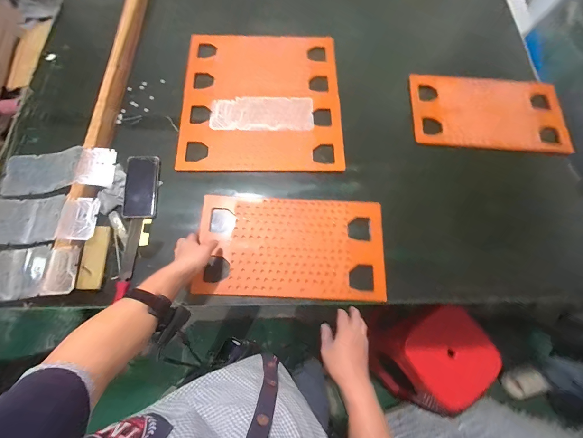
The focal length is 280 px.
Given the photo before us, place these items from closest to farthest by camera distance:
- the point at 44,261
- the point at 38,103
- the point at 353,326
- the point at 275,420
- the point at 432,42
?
1. the point at 275,420
2. the point at 353,326
3. the point at 44,261
4. the point at 38,103
5. the point at 432,42

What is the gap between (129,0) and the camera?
0.848 m

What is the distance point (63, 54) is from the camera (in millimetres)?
816

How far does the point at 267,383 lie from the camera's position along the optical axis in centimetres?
39.8

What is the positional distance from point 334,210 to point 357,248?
0.109 m

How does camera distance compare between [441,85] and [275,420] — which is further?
[441,85]

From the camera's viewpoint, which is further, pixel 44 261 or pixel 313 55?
pixel 313 55

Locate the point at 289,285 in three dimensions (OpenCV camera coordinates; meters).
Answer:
(-0.005, 0.149, 0.623)

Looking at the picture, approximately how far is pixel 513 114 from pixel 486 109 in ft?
0.237

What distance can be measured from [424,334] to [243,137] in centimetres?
83.1

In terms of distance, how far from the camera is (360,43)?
109.1 centimetres

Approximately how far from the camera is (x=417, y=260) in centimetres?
68.3

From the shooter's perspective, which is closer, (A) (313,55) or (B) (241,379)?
(B) (241,379)

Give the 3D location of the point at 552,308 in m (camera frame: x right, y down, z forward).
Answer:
(1.067, 0.364, 1.127)

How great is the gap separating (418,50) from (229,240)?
1.104 metres

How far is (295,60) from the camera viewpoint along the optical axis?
2.752 feet

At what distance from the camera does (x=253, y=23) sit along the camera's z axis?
0.970 m

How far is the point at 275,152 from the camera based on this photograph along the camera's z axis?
72.6 centimetres

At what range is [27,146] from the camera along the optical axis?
71.2 centimetres

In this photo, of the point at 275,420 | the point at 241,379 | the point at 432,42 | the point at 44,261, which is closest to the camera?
the point at 275,420

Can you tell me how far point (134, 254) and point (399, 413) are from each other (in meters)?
0.984

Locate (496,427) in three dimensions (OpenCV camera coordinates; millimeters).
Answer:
(550, 557, 741)

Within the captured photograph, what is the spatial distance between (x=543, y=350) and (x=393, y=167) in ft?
3.551
